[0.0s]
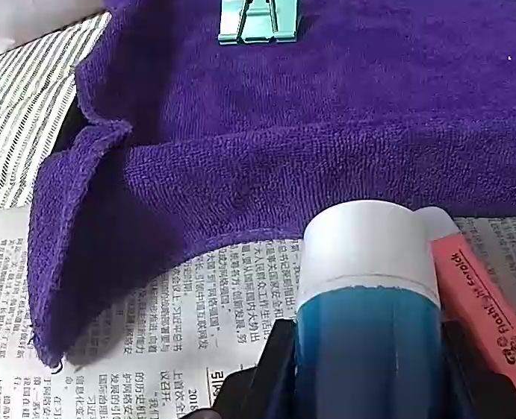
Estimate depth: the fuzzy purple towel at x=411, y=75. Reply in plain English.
Its depth is about 0.192 meters.
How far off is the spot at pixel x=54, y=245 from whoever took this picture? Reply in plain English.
Approximately 0.118 meters.
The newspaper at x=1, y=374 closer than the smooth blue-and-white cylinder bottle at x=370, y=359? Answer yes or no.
no
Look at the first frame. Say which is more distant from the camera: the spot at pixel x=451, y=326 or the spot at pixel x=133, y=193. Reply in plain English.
The spot at pixel x=133, y=193.
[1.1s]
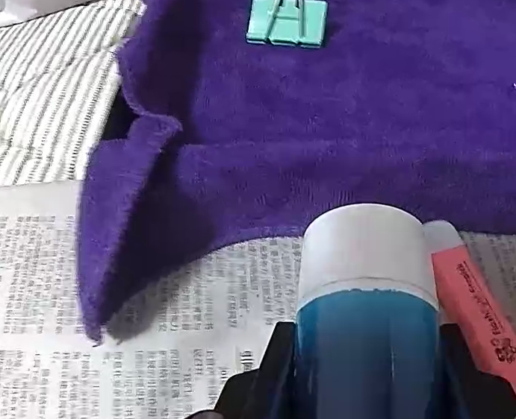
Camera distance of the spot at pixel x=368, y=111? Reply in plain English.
Approximately 0.202 meters.
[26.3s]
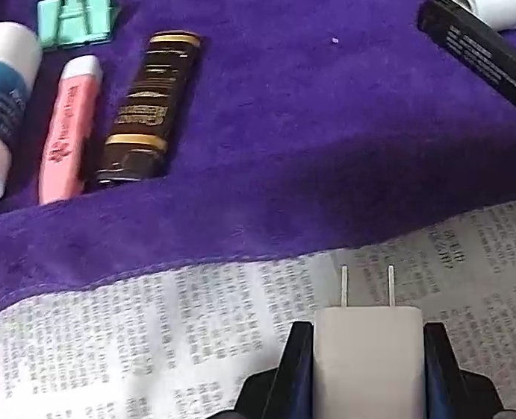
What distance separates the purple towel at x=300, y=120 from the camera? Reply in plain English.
0.170 meters, roughly.
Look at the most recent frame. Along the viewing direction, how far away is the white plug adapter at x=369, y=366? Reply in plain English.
The white plug adapter at x=369, y=366 sits about 0.100 meters away.
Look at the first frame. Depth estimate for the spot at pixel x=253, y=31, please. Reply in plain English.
0.226 meters or so.
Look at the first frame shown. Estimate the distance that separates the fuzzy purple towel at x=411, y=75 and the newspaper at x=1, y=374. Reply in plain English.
They're about 0.204 meters apart.
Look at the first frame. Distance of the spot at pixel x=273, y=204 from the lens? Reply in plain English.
0.138 meters.
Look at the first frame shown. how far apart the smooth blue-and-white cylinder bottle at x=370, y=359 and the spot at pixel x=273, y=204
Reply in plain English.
Roughly 0.063 meters.
